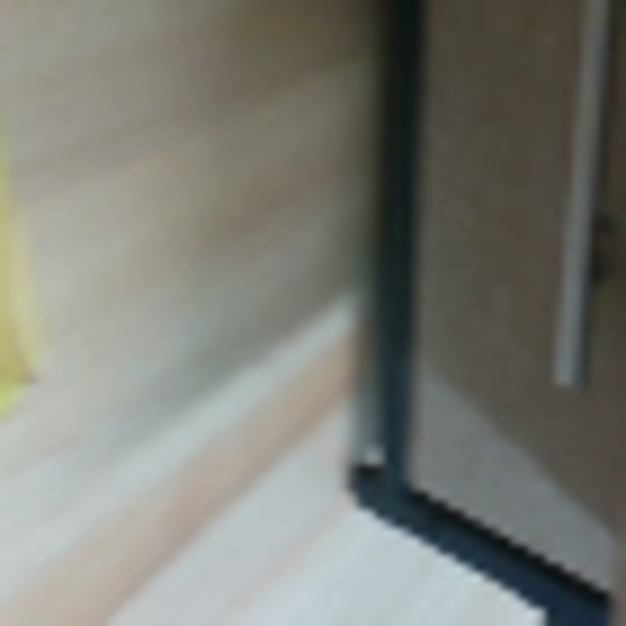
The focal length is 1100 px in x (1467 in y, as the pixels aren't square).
For this image, determine the depth of the silver bar @ <603, 49>. Use meters. Roughly is fine. -> The camera is 0.49 metres from the silver bar @ <603, 49>.
Taking depth into account, what's the distance between the silver bar @ <603, 49> and pixel <335, 156>? Use meters. Roughly is fine. -> Somewhere around 0.15 metres.
What is the true 3D distance from pixel <40, 4> to pixel <397, 272>? Use meters. Roughly is fine. -> Roughly 0.25 metres.
Pixel <299, 576> closer than 0.94 metres to the lens? Yes or no? -> Yes.
From this vantage point, how far off is pixel <335, 156>? Use meters. Roughly is fine. -> About 0.57 metres.
Please report the distance between the lens and pixel <299, 424>. Use meters. Roughly is fine. -> Estimated at 0.59 metres.
